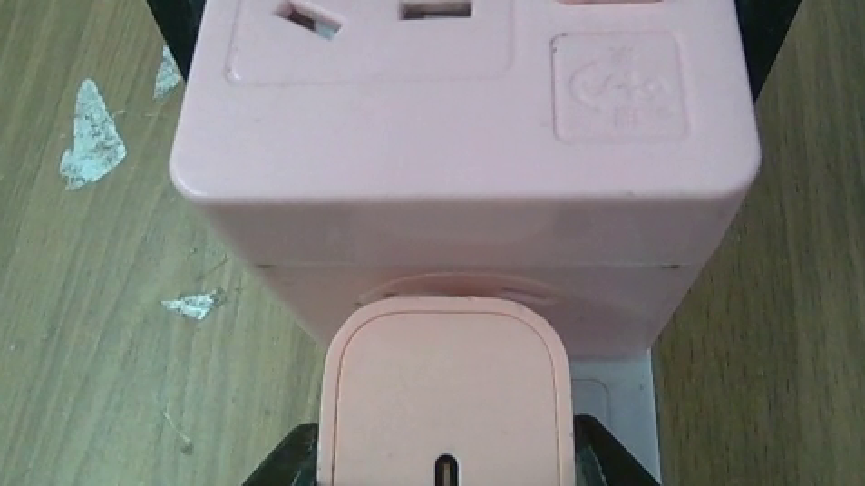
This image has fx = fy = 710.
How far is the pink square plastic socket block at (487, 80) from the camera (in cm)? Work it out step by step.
Real size ~ 5.7 cm
Opposite edges: (185, 98), (744, 66)
Size in pixels = sqrt((744 - 185)**2 + (98 - 66)**2) = 560 px
Depth = focal length * real size / size in pixels = 710 * 5.7 / 560 = 7.2 cm
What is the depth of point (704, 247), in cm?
7.4
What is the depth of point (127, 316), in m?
0.168
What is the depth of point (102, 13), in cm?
20.8
